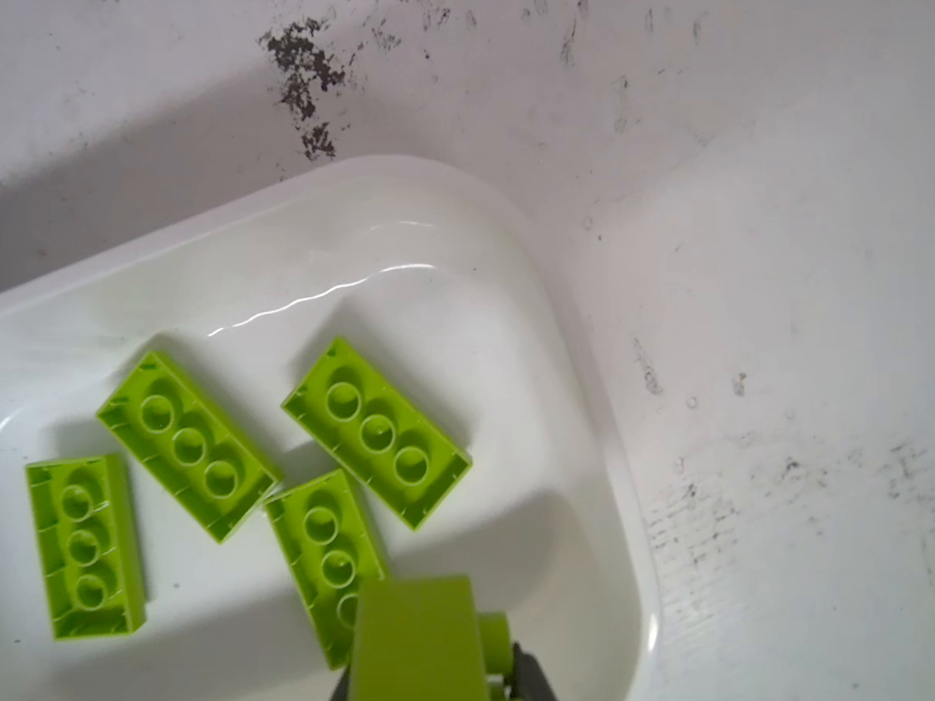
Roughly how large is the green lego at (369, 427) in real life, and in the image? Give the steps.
True size ~ 6.4 cm
Edges: (309, 370), (444, 497)
Apparent size = sqrt((444 - 309)**2 + (497 - 370)**2) = 185 px
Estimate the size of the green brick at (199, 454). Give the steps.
True size ~ 6.4 cm
Edges: (126, 379), (252, 509)
Apparent size = sqrt((252 - 126)**2 + (509 - 379)**2) = 181 px
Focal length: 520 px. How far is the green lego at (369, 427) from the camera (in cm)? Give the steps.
Distance from the camera = focal length * true size / apparent size = 520 * 6.4 / 185 = 18.0 cm
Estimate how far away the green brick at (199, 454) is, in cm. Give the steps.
Distance from the camera = focal length * true size / apparent size = 520 * 6.4 / 181 = 18.4 cm
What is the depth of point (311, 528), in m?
0.190
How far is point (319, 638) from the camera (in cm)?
19.0
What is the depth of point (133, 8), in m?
0.194
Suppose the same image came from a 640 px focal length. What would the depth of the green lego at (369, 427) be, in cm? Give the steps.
Distance from the camera = focal length * true size / apparent size = 640 * 6.4 / 185 = 22.1 cm
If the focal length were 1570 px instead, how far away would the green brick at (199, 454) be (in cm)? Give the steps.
Distance from the camera = focal length * true size / apparent size = 1570 * 6.4 / 181 = 55.5 cm
